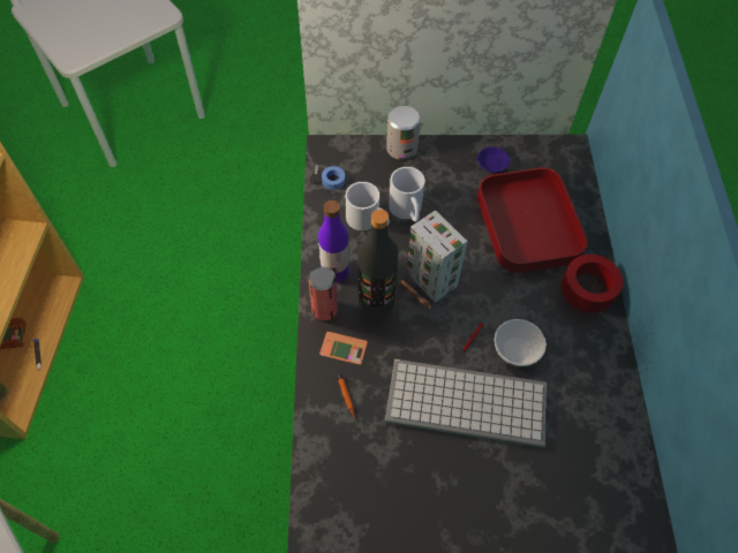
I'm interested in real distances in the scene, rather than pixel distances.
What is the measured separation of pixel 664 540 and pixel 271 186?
69.30 inches

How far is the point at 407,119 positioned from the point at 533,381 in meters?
0.647

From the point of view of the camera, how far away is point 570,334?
58.66 inches

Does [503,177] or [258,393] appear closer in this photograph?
[503,177]

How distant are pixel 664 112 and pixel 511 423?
637 millimetres

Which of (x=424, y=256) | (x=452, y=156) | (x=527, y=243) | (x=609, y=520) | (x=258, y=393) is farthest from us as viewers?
(x=258, y=393)

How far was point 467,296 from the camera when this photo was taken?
5.030 feet

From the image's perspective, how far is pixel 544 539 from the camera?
4.205 feet

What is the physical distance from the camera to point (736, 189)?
8.566ft

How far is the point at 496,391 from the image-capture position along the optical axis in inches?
55.37

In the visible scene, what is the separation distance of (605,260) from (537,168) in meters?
0.279

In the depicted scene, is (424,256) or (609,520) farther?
(424,256)

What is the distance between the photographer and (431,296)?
152.0 cm

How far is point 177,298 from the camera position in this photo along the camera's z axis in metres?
2.354

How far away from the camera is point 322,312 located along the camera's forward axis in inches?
57.70

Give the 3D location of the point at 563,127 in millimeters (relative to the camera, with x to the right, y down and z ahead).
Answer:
(526, -405, 1977)

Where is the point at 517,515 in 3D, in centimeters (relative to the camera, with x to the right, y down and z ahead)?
(26.5, 42.8, 130.3)
